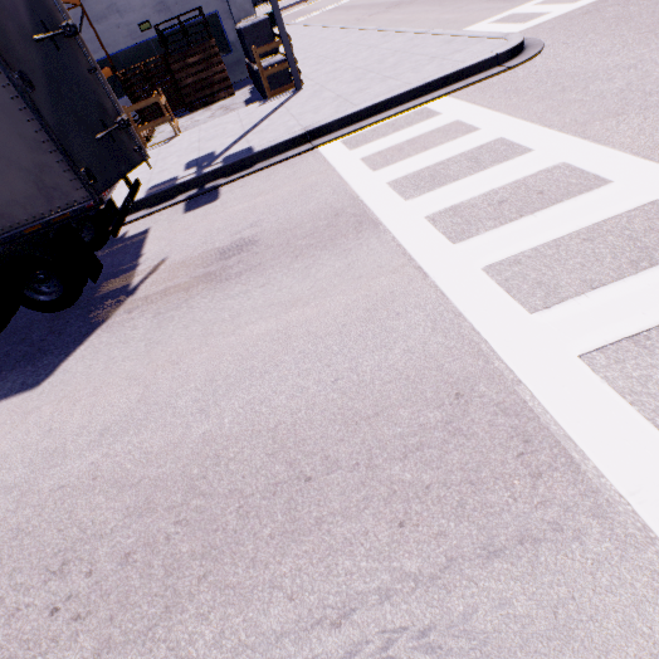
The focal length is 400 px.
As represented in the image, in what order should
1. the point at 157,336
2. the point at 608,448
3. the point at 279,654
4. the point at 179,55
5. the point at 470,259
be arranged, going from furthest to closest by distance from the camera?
the point at 179,55
the point at 157,336
the point at 470,259
the point at 608,448
the point at 279,654

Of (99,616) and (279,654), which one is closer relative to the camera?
(279,654)

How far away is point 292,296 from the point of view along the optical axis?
472cm

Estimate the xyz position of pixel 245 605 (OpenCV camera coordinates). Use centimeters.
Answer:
(-51, 168, 235)

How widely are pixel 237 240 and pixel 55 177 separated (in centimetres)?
242

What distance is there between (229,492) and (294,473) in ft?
1.72

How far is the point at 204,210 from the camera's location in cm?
778

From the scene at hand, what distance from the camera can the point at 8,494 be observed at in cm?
361

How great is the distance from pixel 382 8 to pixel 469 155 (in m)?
24.2

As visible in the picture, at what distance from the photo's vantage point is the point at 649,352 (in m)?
2.88

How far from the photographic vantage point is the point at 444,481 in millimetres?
2591

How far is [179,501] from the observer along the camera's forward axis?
3.04 m

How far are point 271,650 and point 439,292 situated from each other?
10.4 ft

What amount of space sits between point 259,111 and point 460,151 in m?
7.56

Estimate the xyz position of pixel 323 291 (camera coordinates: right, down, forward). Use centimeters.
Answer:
(-7, -42, 461)

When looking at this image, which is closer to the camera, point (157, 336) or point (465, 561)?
point (465, 561)

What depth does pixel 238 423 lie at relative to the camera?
347cm

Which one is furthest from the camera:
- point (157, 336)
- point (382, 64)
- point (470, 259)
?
point (382, 64)

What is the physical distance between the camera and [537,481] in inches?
95.8

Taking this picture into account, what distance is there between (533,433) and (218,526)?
227 centimetres

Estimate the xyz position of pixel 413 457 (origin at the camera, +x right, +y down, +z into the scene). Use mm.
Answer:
(583, 898, 2777)

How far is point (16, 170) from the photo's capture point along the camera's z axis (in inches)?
200

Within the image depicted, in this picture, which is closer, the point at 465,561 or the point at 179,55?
the point at 465,561
